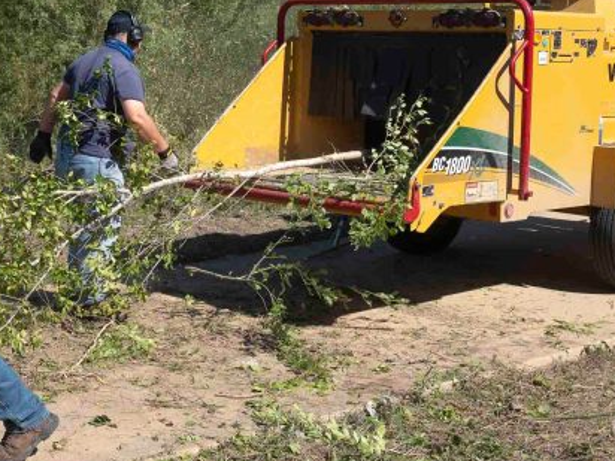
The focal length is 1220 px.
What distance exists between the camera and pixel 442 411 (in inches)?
240

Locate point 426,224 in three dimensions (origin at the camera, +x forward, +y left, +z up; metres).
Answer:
(7.12, -0.68, 0.04)

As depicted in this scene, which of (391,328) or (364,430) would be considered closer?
(364,430)

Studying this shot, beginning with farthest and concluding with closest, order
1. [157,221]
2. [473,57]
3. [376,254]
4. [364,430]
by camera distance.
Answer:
[376,254]
[473,57]
[157,221]
[364,430]

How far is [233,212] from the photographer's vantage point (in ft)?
35.6

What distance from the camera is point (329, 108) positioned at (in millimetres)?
8934

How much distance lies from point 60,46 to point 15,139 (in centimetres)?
116

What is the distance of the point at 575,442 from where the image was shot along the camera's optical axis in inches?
222

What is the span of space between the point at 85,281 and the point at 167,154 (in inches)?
42.4

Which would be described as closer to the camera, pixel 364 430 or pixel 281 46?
pixel 364 430

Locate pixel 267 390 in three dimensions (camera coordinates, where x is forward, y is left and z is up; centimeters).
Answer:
(638, 21, -83)

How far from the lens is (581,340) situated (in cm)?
767

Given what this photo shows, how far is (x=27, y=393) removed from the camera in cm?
519

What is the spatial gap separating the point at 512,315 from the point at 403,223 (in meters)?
1.60

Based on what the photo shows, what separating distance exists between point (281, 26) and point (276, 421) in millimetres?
4002

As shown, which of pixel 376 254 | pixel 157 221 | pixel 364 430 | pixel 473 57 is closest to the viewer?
pixel 364 430

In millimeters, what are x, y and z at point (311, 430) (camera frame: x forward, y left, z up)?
(5656, -13, -916)

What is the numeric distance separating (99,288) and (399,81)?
3.03 metres

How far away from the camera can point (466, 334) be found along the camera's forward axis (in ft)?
25.4

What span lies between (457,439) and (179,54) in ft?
24.4

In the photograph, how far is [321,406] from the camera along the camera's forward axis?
6.16 m

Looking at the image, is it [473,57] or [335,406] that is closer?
[335,406]

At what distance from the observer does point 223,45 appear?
13.4 meters
